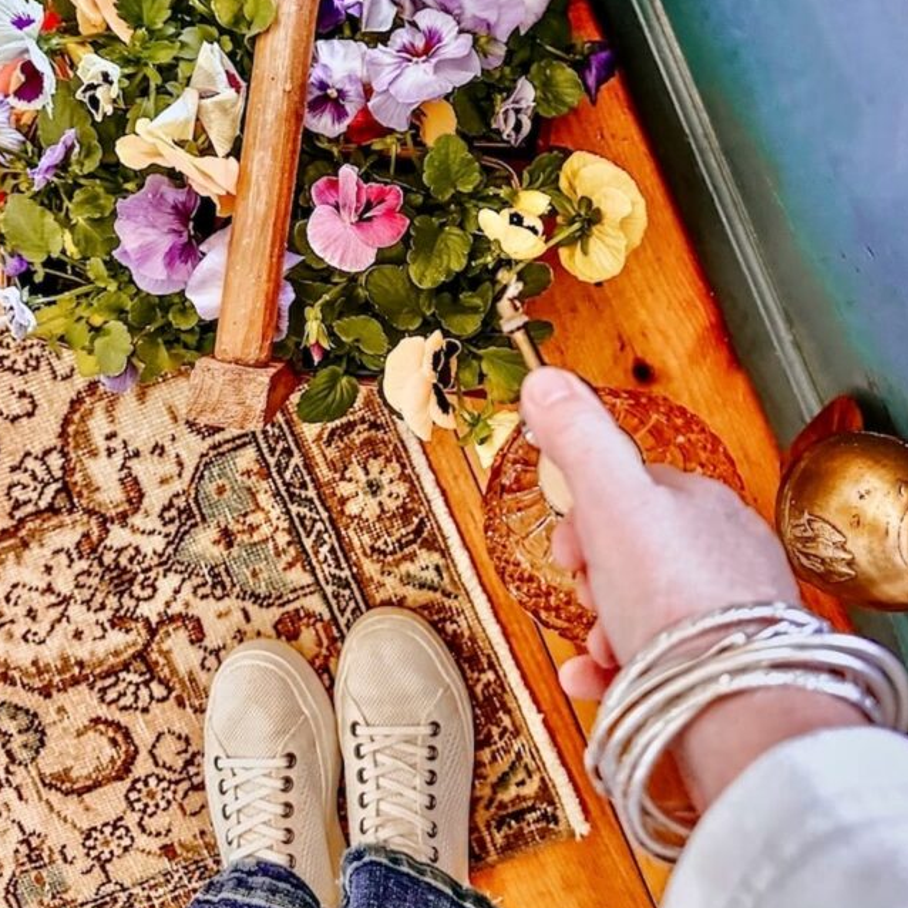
Teleop here, how wide is the amber glass vessel at column 537, row 518 so I can set the jaws? Use cm. Answer: 15.3
Compute the norm of the vector from the wooden handle grip at column 279, row 91 to the amber glass vessel at column 537, row 518. Use cm. Answer: 32.7
depth from camera for the wooden handle grip at column 279, row 91
Use cm. Answer: 88.8
